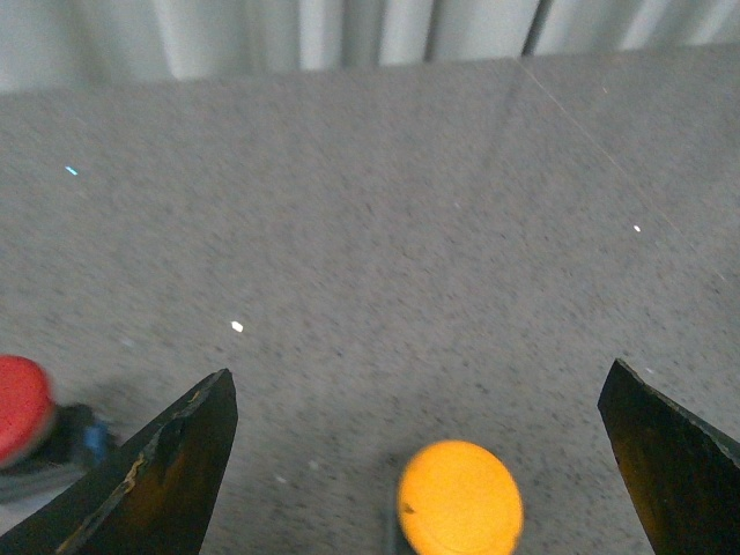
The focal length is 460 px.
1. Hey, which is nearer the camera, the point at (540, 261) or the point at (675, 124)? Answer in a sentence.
In this photo, of the point at (540, 261) and the point at (675, 124), the one closer to the camera is the point at (540, 261).
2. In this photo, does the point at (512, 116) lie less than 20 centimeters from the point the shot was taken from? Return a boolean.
False
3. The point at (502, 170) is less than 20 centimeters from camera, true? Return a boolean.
False
